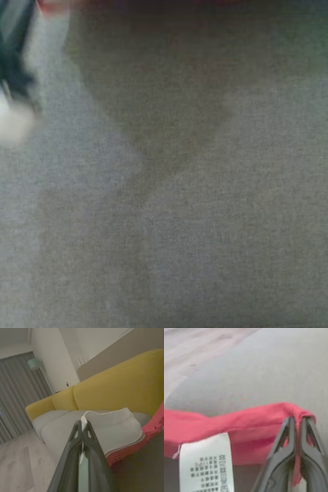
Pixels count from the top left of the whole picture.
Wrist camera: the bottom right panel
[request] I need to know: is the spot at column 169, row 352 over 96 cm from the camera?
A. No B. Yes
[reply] B.
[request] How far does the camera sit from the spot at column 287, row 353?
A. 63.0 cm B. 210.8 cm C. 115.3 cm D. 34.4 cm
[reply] A.
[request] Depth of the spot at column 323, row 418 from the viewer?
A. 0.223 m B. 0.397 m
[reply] B.
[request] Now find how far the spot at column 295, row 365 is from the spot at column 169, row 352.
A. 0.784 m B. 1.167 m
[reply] B.
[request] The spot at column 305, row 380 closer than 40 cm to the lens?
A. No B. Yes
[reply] A.
